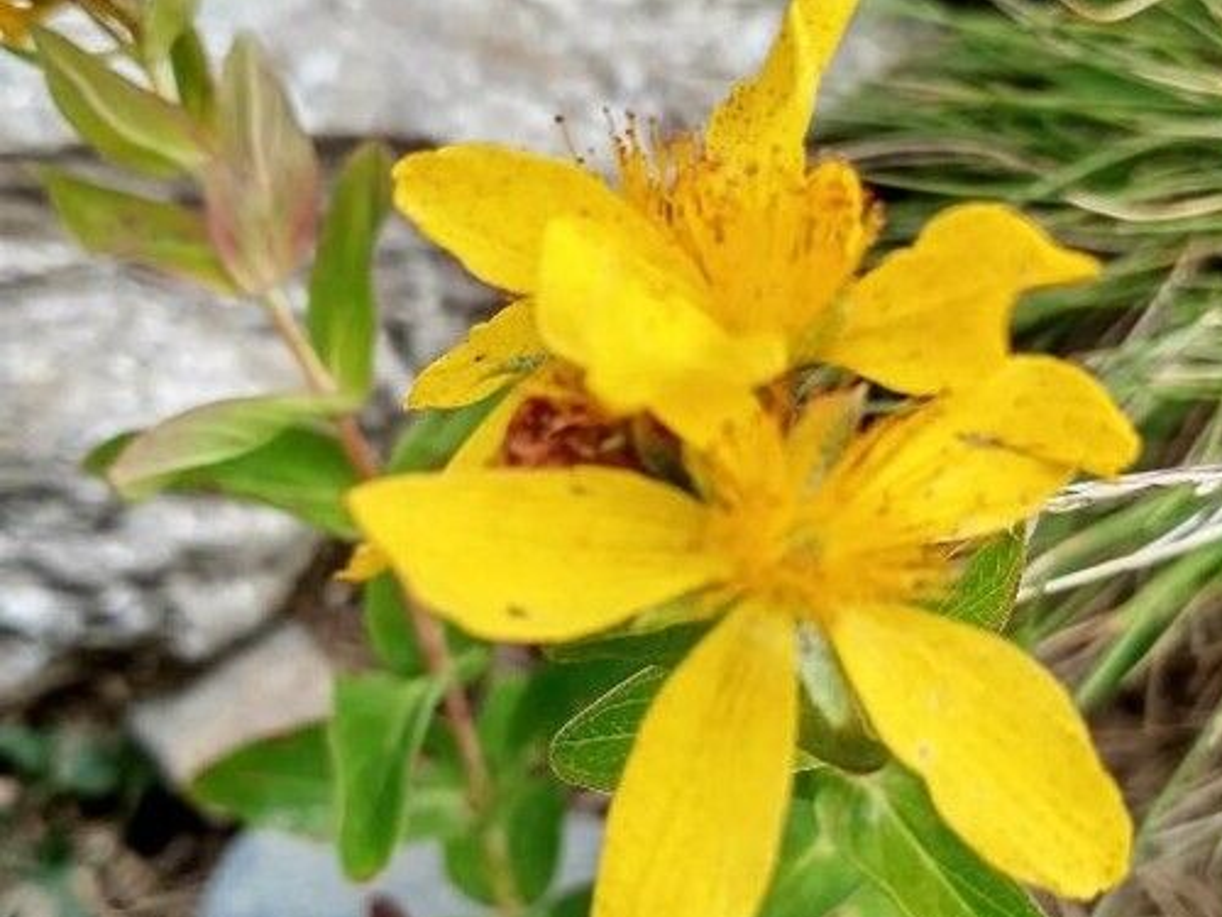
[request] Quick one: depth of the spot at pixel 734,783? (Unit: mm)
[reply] 94 millimeters
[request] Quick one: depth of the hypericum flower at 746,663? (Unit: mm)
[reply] 96 millimeters
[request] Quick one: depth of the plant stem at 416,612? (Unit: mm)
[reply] 141 millimeters
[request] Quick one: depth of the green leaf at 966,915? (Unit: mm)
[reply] 103 millimeters
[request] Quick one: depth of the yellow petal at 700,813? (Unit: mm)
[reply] 94 millimeters
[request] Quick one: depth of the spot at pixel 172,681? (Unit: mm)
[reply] 187 millimeters
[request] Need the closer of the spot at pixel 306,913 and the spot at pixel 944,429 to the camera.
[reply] the spot at pixel 944,429
